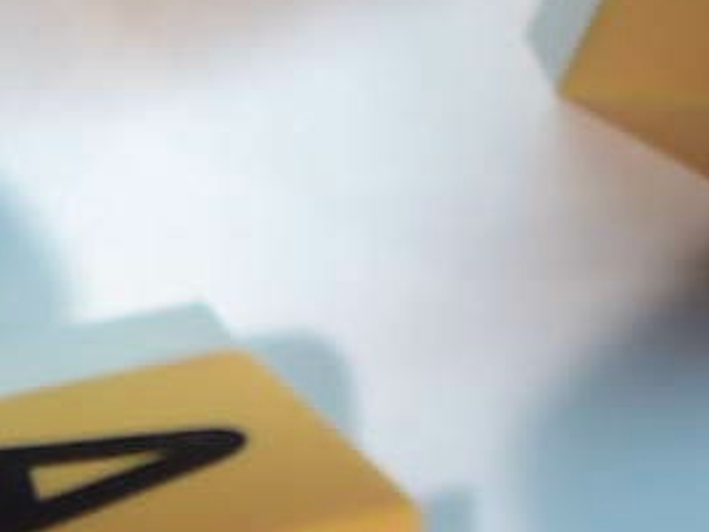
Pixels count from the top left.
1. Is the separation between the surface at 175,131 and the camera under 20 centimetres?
yes
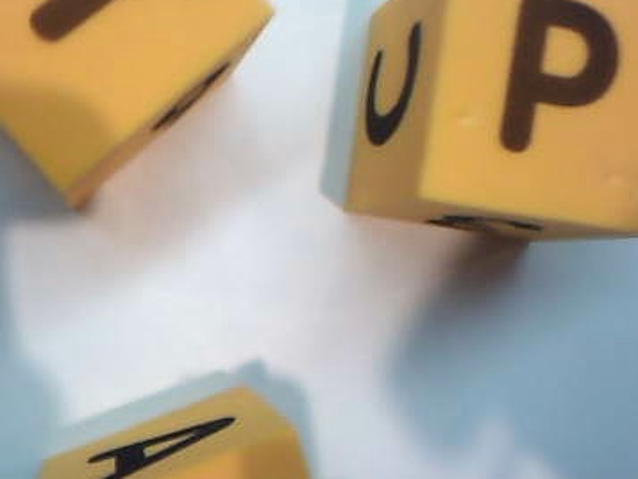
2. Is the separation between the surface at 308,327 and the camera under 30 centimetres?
yes
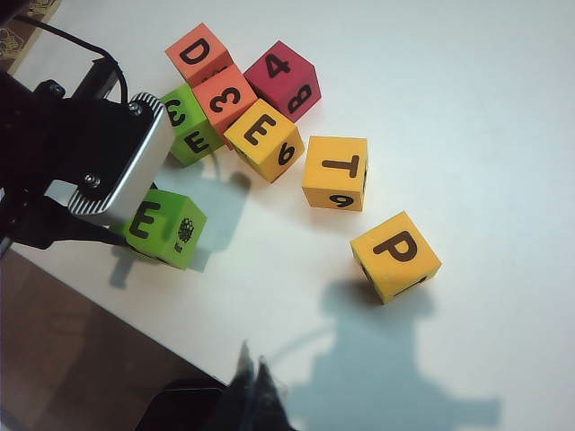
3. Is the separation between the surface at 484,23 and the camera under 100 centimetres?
yes
